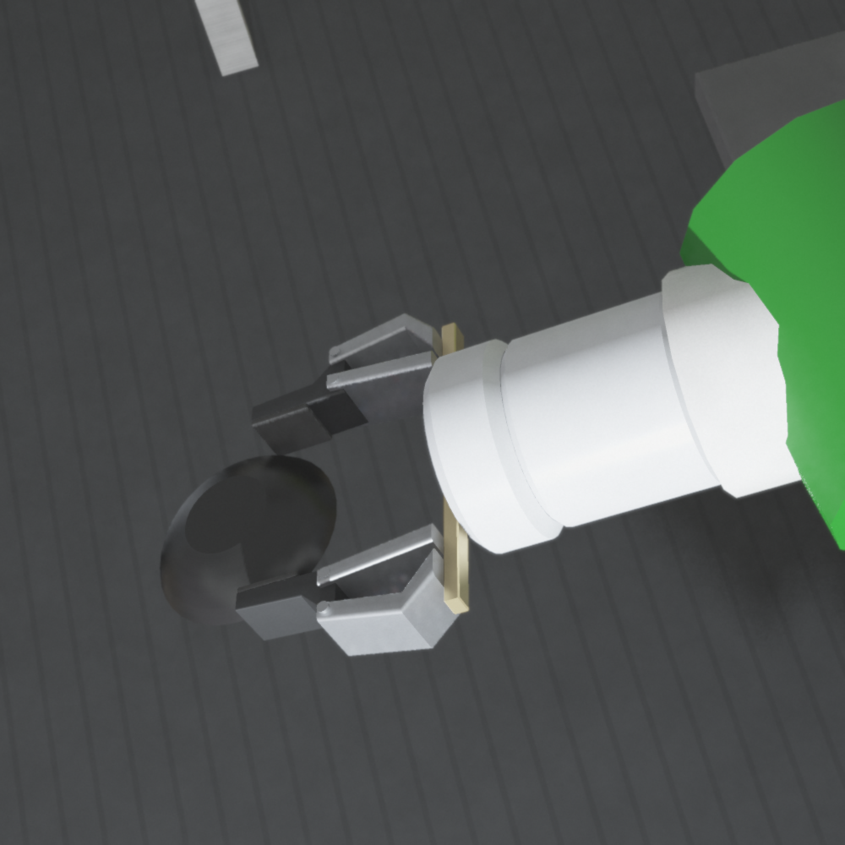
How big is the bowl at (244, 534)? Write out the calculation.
True size ≈ 7.8 cm
Edge pixels: (164, 592), (327, 477)
Size in pixels = √((327 - 164)² + (592 - 477)²) = 199 px
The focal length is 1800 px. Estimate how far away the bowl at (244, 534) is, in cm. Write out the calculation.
Depth = focal length · true size / size in pixels = 1800 · 7.8 / 199 = 70.6 cm
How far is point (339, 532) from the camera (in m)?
1.812
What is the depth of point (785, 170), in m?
0.595
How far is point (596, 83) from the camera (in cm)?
203.7
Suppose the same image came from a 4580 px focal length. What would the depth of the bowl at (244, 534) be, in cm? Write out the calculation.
Depth = focal length · true size / size in pixels = 4580 · 7.8 / 199 = 179.5 cm
